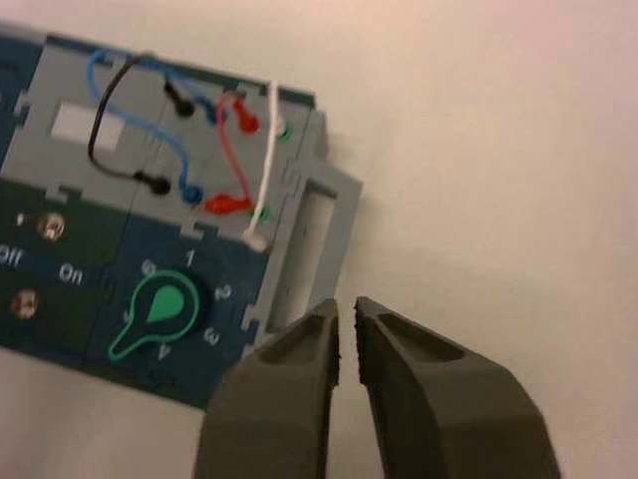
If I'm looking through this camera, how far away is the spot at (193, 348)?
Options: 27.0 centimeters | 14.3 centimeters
27.0 centimeters
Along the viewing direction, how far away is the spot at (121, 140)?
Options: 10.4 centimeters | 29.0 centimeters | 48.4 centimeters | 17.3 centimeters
29.0 centimeters
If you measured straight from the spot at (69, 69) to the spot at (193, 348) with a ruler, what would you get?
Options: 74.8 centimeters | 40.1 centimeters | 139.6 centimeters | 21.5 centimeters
21.5 centimeters
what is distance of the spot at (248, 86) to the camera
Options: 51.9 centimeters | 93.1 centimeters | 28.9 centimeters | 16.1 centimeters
28.9 centimeters
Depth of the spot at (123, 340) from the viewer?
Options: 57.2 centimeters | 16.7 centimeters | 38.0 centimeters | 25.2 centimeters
25.2 centimeters
